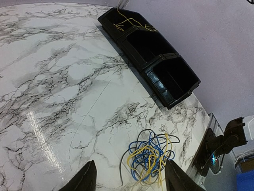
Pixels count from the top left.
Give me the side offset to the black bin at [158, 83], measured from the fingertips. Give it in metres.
It's 0.073 m right.
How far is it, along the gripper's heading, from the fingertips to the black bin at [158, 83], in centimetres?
It's 25.6 cm.
